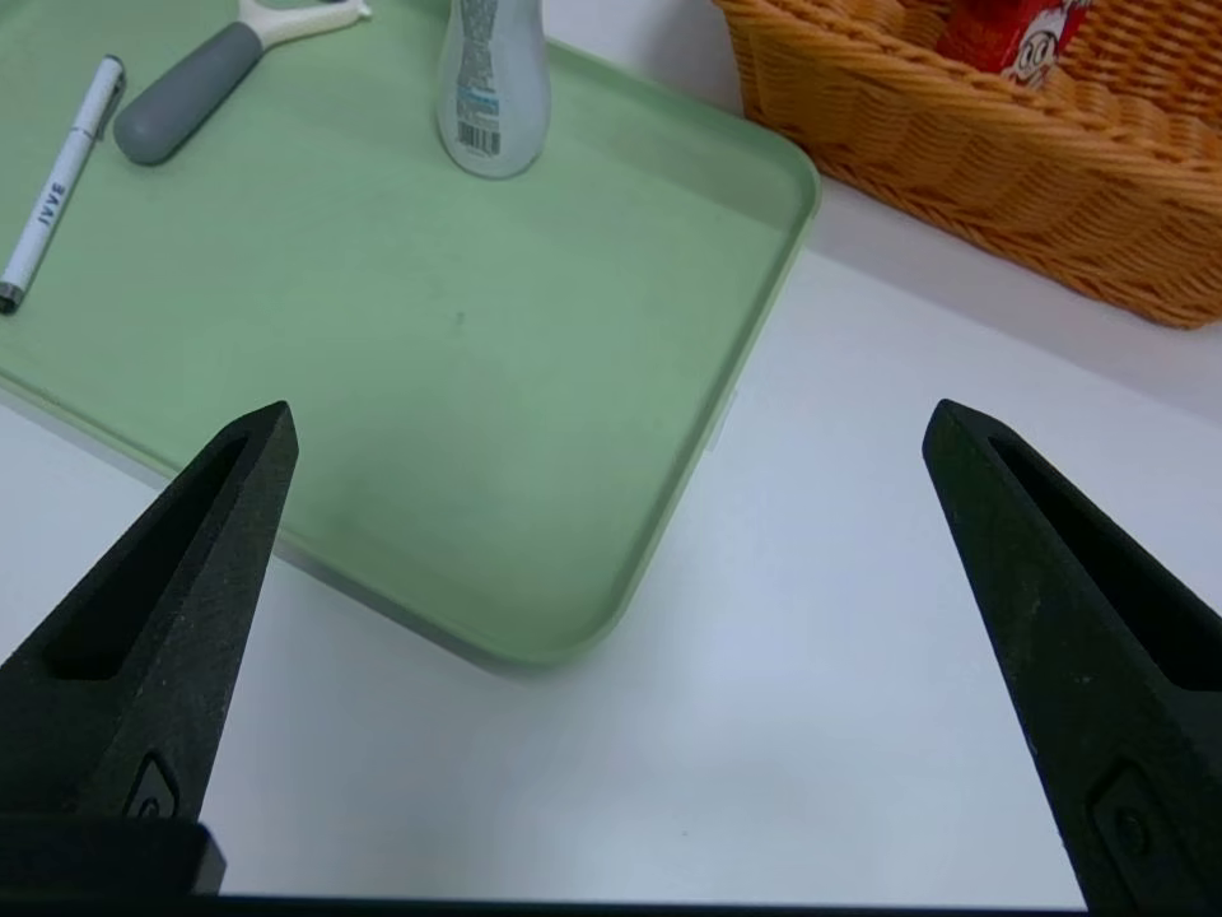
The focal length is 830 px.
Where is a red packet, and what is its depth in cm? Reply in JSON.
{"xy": [1007, 36], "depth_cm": 33.7}
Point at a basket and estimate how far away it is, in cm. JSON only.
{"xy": [1143, 180], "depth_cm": 27.8}
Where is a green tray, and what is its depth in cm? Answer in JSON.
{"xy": [493, 326], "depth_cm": 33.0}
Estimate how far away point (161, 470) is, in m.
0.291
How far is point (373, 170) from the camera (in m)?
0.361
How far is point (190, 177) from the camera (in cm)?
35.2
